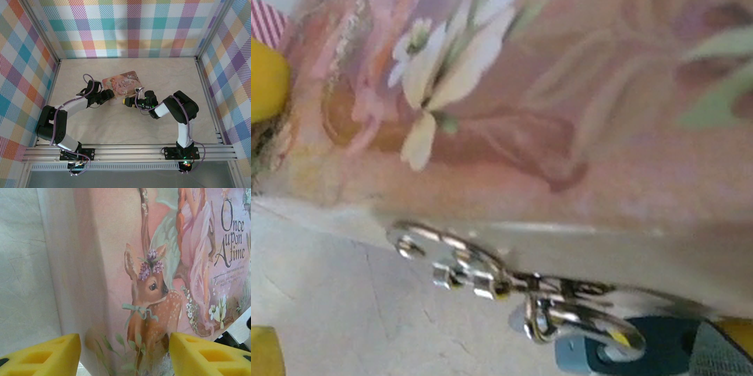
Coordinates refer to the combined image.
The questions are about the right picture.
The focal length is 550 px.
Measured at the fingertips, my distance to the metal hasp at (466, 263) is 27 mm.
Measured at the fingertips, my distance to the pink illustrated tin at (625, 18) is 63 mm.
